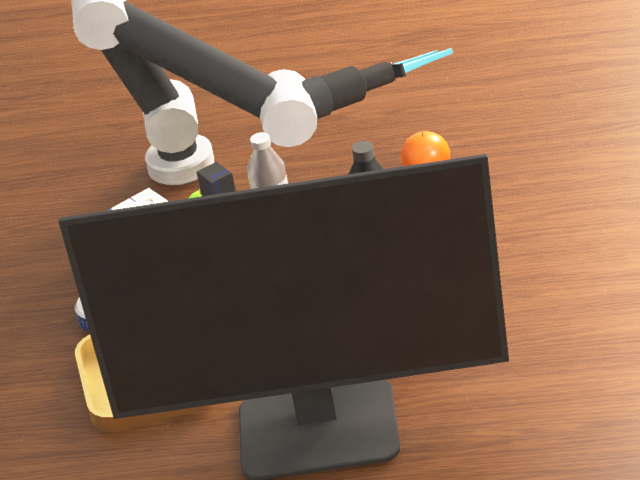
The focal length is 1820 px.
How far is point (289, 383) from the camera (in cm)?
249.0
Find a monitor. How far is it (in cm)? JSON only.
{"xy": [295, 305], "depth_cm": 241.2}
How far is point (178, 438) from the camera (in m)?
2.578
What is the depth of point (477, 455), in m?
2.464
